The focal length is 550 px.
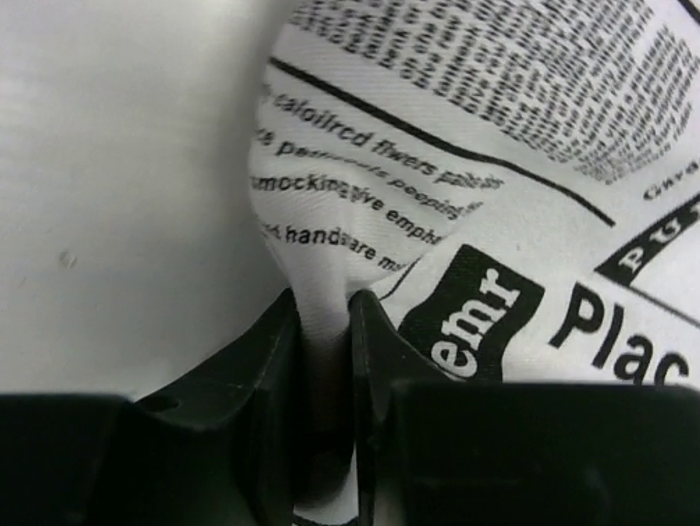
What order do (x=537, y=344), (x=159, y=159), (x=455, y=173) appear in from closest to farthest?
(x=159, y=159) < (x=455, y=173) < (x=537, y=344)

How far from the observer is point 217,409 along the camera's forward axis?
0.232 feet

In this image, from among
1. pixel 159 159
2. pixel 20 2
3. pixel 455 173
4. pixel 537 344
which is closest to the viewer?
pixel 20 2

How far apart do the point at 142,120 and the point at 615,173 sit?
130mm

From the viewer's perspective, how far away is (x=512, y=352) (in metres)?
0.172

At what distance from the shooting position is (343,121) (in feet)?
0.413

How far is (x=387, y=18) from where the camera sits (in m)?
0.118

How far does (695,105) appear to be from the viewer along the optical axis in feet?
0.516

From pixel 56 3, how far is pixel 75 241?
4.8 centimetres

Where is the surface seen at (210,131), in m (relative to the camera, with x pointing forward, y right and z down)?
(0.118, -0.031, -0.029)

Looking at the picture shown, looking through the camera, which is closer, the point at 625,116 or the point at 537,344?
the point at 625,116

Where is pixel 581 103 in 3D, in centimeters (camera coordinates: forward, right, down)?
(14.1, 6.1, -4.2)

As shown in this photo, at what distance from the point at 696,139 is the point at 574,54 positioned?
0.192ft

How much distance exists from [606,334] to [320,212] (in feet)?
0.375

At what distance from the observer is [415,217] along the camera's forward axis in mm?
140

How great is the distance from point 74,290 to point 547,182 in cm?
12.6

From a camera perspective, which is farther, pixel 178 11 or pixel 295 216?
pixel 295 216

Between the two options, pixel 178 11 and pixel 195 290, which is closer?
pixel 178 11

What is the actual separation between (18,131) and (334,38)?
6.8cm

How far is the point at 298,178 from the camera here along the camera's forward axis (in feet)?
0.413

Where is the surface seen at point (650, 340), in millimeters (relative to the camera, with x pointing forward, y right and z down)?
(191, 106, 27)

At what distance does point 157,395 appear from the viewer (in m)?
0.080

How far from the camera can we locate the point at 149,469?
0.045 meters
